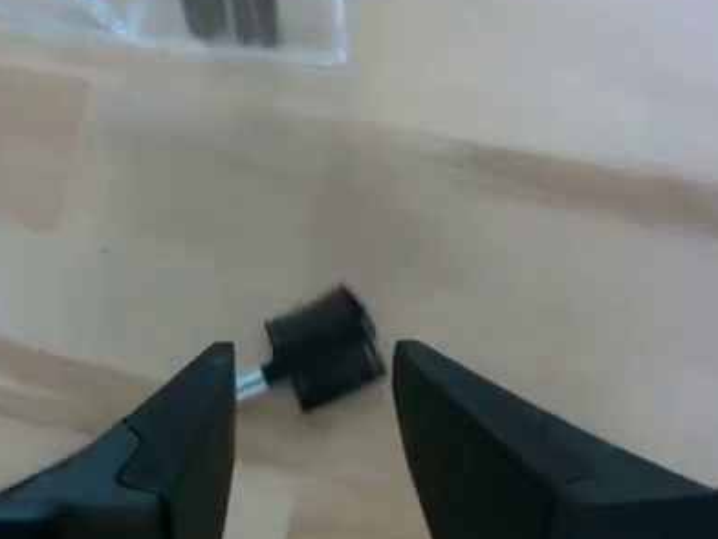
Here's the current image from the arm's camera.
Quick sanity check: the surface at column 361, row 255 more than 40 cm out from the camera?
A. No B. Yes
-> A. No
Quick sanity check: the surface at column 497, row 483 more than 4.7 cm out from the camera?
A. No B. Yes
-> B. Yes
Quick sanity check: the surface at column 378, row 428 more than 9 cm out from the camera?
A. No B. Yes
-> B. Yes
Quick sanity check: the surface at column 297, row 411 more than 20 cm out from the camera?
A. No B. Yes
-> A. No
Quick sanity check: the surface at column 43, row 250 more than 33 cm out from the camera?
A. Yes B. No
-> B. No
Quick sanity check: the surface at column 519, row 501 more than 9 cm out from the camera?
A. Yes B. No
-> B. No
